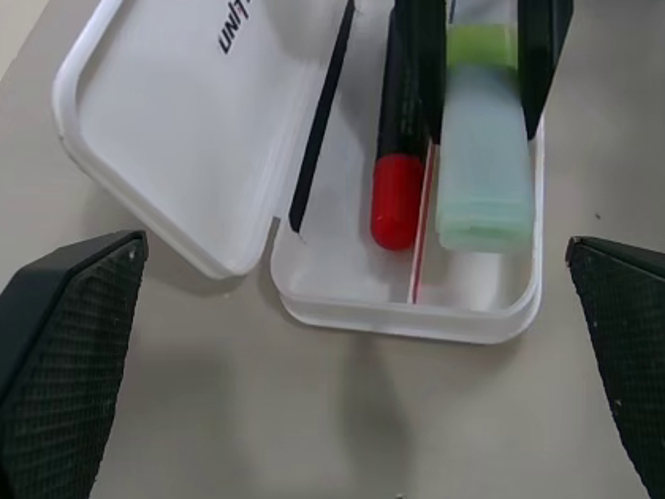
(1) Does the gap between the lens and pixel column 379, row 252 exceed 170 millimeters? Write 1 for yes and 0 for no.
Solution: 1
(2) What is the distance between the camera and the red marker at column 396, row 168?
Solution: Maybe 226 millimeters.
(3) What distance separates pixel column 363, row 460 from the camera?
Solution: Its depth is about 196 millimeters.
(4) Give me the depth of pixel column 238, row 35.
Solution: Somewhere near 226 millimeters.
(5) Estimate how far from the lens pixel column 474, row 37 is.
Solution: 216 millimeters.
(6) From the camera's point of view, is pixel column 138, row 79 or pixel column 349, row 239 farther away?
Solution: It's pixel column 349, row 239.
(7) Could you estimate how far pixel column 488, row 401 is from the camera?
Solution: 197 millimeters or so.
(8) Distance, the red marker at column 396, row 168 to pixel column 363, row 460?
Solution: Best guess: 100 millimeters.
